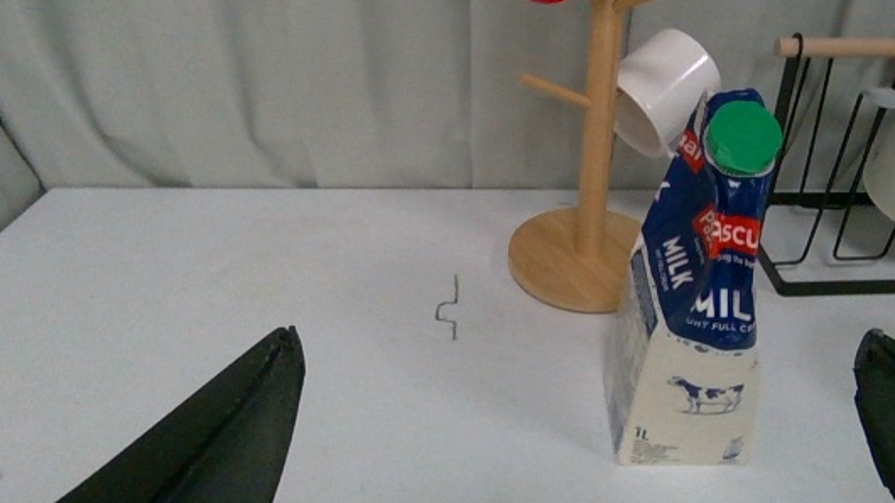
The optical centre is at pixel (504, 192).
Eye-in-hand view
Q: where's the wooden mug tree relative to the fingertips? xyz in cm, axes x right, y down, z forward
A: (3.9, 2.6, 42.3)
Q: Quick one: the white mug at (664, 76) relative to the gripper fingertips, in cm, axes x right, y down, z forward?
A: (9.9, -10.0, 35.6)
